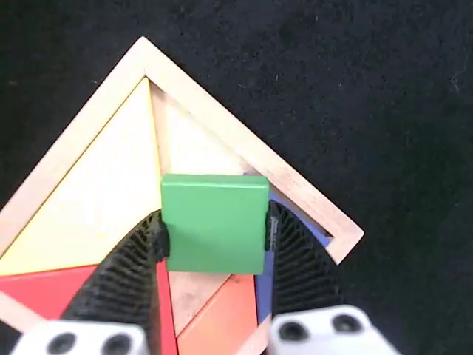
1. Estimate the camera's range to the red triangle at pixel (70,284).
0.137 metres.
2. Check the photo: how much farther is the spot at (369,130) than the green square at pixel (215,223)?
0.030 metres.
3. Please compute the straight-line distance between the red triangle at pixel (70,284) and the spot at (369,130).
0.143 metres.
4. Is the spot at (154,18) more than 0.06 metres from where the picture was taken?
Yep.
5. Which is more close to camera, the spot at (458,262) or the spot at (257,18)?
The spot at (257,18).
